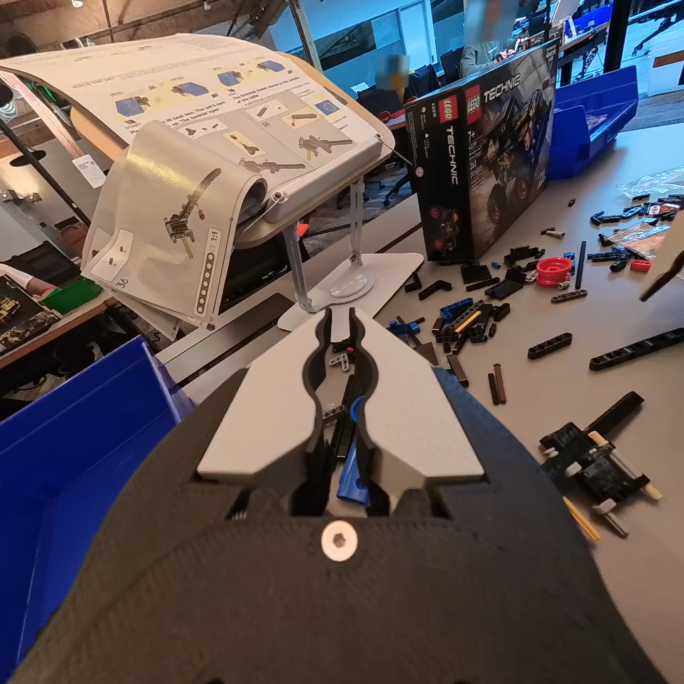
A straight line from the grey table near (555, 399) to pixel (160, 312) would be 0.369 m long.
Of the pair the lego box near (481, 162) and the grey table near (555, 399), the one farther out is the lego box.
Depth comparison of the booklet stand near (370, 274) and pixel (559, 12): the farther is pixel (559, 12).
Looking through the camera, pixel (666, 342) is about 0.215 m away.
Looking at pixel (160, 312) and pixel (666, 521), the one further back is pixel (160, 312).
